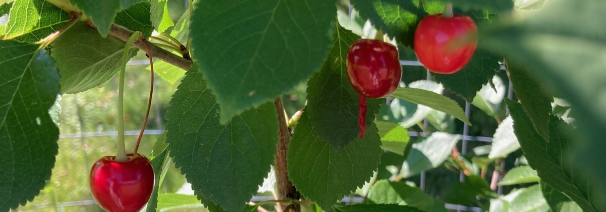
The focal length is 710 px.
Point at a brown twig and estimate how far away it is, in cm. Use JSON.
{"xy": [150, 96], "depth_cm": 26.6}
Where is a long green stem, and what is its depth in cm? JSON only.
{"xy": [120, 98], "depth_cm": 24.7}
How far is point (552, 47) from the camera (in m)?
0.119
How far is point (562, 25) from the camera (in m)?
0.118
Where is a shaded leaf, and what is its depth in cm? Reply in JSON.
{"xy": [336, 95], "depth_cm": 24.6}
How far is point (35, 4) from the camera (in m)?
0.247
